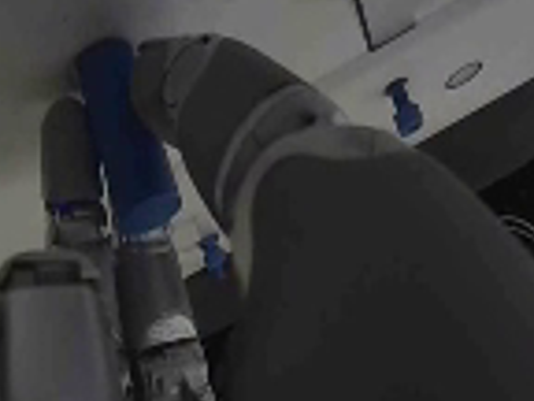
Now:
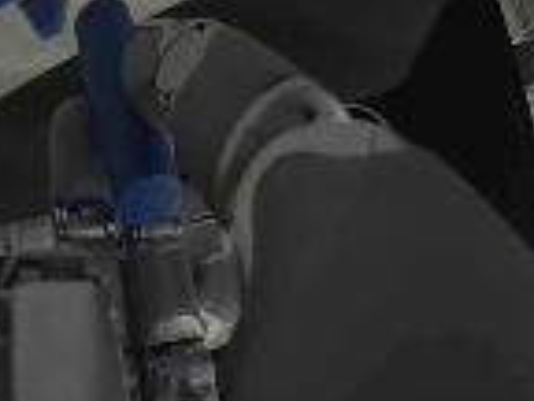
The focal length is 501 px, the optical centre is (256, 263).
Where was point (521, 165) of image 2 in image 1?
out of view
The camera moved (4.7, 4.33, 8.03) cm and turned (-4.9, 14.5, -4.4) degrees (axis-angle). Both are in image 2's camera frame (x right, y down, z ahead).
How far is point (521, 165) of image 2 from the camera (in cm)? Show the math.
Match in image 1: out of view, so can't triangulate
Estimated depth ≈ 140.2 cm
